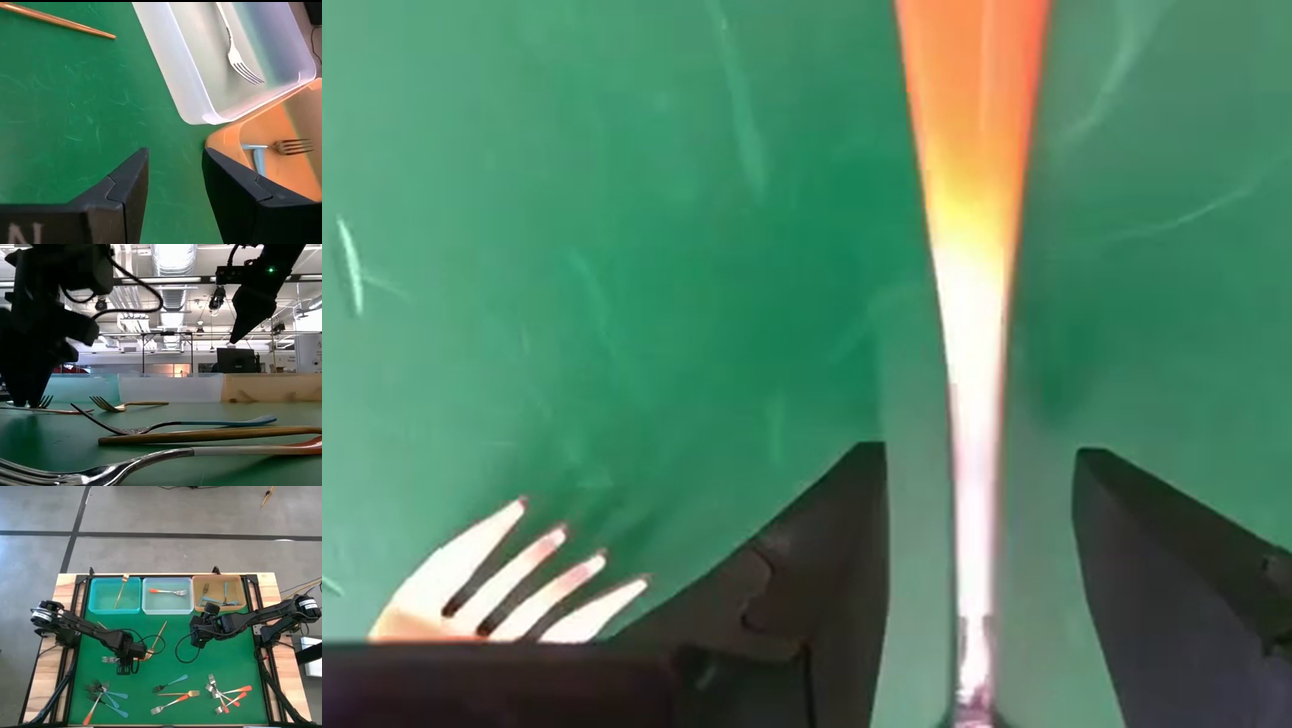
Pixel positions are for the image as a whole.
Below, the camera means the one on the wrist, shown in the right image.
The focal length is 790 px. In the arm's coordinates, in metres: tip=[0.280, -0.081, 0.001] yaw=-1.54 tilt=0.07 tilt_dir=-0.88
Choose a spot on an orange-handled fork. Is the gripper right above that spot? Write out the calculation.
Orange-handled fork: at (966, 313)
Where the gripper would land: (979, 458)
Gap right in the image ~ -0.003 m
Gap up in the image ~ 0.023 m
Image right, in the arm's axes = (cos(yaw), sin(yaw)) = (cos(-1.54), sin(-1.54)) = (0.031, -1.000)
Image up, in the arm's axes = (-sin(yaw), cos(yaw)) = (1.000, 0.031)
Move = gap right * image right + gap up * image up = -0.003 * (0.031, -1.000) + 0.023 * (1.000, 0.031) = (0.023, 0.004) m
Target = tip + move = (0.280, -0.081) + (0.023, 0.004) = (0.303, -0.077) m
Distance to move = sqrt(0.023**2 + 0.004**2) = 0.023 m
Lined up (within 0.02 m)? 0.023 >= 0.02, so no
